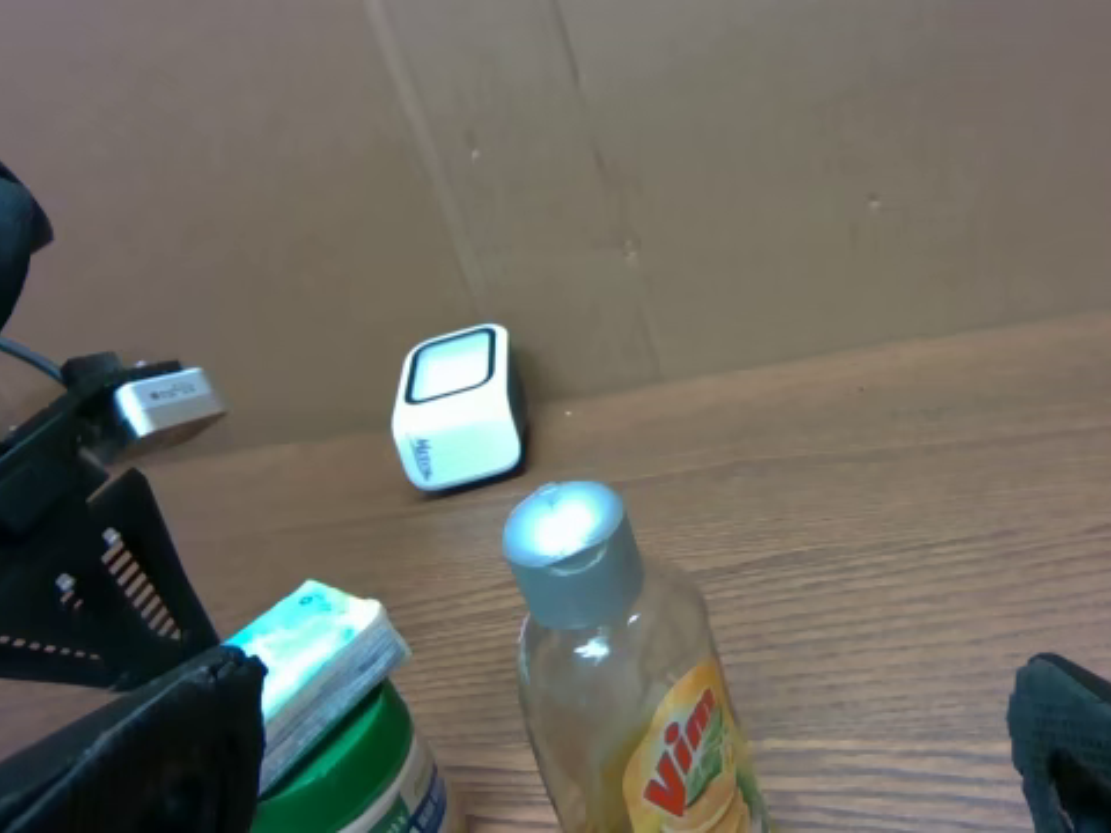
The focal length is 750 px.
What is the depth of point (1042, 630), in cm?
31.5
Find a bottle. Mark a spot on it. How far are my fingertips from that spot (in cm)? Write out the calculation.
Where the fingertips would meet: at (651, 689), depth ≈ 9.5 cm
Bottle: at (626, 702), depth ≈ 18.6 cm
Forward = object depth − fingertip depth = 18.6 − 9.5 = 9.1 cm
Right of the fingertips ≈ -0.7 cm
Down from the fingertips ≈ 3.7 cm
Straight-line distance = √(forward² + right² + down²) = √(9.1² + (-0.7)² + 3.7²) = 9.8 cm
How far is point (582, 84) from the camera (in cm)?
55.3
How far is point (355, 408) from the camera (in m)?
0.742
